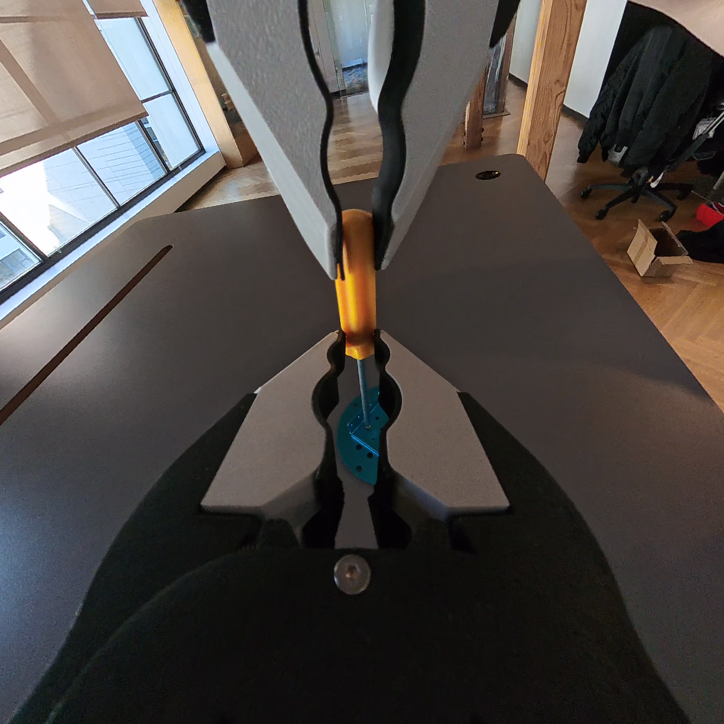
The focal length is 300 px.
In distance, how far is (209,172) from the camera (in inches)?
196.11

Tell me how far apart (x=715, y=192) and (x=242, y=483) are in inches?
143.62

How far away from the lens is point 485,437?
3.13 inches

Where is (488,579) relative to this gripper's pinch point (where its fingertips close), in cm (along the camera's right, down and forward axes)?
(2.1, 5.0, -10.3)

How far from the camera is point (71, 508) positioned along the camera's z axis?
222mm

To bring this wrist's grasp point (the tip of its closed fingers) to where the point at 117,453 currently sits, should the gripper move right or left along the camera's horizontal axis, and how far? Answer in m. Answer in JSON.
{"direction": "left", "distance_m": 0.199}

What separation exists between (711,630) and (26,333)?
68.6 centimetres

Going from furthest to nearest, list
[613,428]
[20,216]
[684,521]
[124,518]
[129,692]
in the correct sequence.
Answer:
[20,216] → [124,518] → [613,428] → [684,521] → [129,692]

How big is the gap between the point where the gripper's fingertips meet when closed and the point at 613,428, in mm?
168

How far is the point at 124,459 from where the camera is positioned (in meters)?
0.24

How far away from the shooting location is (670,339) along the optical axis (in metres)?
1.56

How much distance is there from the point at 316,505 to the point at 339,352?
0.204ft

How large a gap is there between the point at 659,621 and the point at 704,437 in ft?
0.35

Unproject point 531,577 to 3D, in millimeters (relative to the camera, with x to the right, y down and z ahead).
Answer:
(29, 37, 53)

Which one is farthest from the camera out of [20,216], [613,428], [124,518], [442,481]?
[20,216]

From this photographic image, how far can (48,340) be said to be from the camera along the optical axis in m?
0.39

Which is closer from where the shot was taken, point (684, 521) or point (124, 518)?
point (684, 521)

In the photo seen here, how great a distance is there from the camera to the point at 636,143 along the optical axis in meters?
1.93

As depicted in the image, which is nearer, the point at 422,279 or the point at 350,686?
the point at 350,686

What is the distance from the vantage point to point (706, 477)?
16.1 centimetres

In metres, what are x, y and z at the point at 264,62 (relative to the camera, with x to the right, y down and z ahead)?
(-0.021, -0.066, 0.067)

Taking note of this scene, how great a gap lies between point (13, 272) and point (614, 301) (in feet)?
14.45

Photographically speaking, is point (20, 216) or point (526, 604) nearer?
point (526, 604)

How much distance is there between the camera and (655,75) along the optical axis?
1788 millimetres

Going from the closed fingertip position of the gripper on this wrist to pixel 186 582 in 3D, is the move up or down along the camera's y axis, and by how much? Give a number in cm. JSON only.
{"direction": "down", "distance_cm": 5.0}

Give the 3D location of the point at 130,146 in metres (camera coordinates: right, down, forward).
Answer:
(-3.044, -2.831, 3.997)

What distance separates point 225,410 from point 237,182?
565.0 cm
